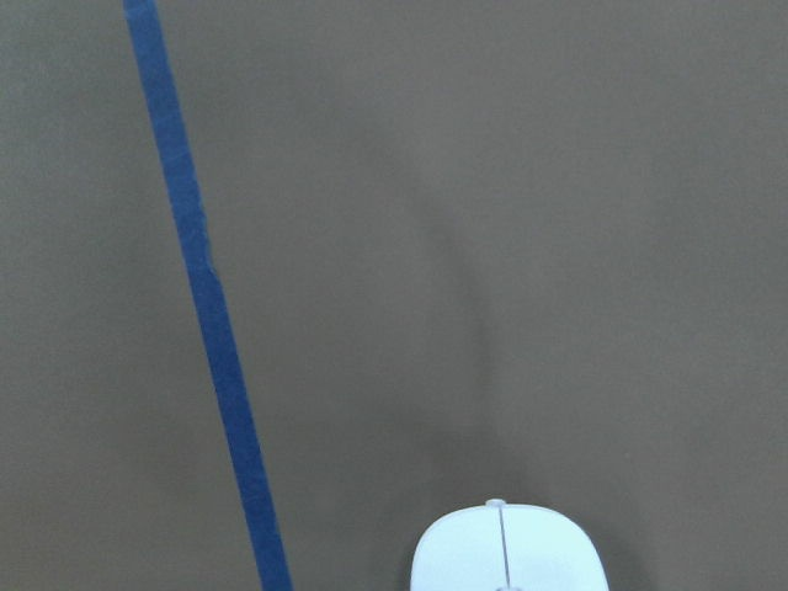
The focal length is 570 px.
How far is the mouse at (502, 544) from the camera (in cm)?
15.7
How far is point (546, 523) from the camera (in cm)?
15.9
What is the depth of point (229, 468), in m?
0.187
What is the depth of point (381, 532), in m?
0.185
